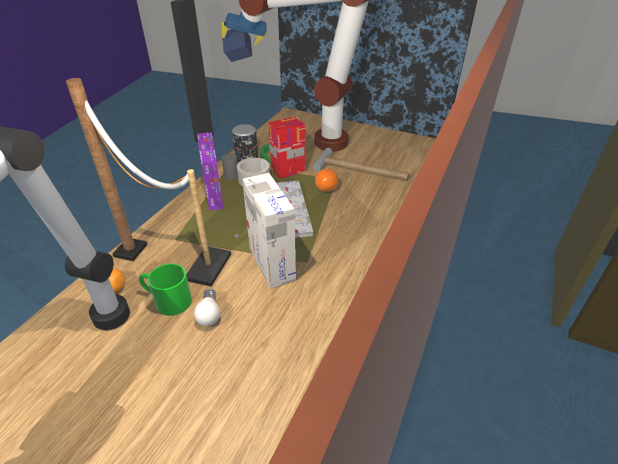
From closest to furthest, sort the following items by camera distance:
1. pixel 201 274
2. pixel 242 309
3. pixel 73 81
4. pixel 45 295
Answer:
pixel 73 81
pixel 242 309
pixel 201 274
pixel 45 295

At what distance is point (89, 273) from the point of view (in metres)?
0.817

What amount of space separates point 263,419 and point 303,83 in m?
1.251

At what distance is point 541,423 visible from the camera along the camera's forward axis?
1.674m

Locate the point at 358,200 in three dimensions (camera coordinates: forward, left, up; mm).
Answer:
(1275, -143, 90)

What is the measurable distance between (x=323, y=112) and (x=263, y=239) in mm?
659

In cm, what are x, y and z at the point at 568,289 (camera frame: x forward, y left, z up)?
(190.6, -111.3, -24.7)

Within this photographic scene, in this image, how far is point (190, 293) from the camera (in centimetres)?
96.9

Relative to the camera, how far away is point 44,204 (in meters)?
0.697

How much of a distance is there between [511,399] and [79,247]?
1665 mm

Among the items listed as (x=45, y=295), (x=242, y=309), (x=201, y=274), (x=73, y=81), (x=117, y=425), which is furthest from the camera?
(x=45, y=295)

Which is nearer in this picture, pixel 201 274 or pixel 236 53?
pixel 201 274

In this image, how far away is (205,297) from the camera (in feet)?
3.085

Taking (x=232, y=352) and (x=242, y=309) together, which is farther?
(x=242, y=309)

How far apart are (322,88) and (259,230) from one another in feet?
2.059

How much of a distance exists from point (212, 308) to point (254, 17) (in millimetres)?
915

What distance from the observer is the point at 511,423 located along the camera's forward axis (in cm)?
167.4

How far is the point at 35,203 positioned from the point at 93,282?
0.693ft

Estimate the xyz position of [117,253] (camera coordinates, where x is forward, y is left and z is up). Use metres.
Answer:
(1.076, 0.463, -0.051)

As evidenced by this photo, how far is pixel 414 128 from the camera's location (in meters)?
1.579

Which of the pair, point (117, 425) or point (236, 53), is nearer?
point (117, 425)

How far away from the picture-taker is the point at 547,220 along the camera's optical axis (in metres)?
2.633

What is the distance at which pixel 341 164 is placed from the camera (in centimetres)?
139.7
